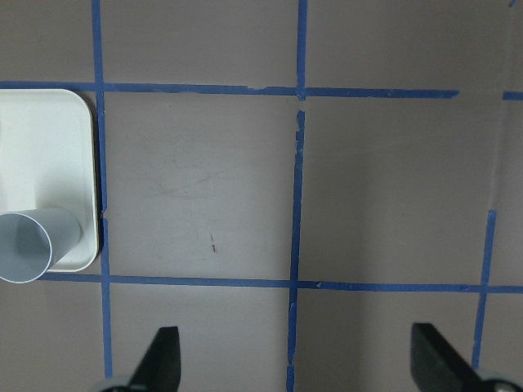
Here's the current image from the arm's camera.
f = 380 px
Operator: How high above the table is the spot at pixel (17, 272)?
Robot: ~7.0 cm.
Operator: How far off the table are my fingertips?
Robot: ~31.2 cm.
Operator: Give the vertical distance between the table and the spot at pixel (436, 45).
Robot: ~0.0 cm.
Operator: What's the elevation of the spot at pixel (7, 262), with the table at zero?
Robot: ~6.6 cm.
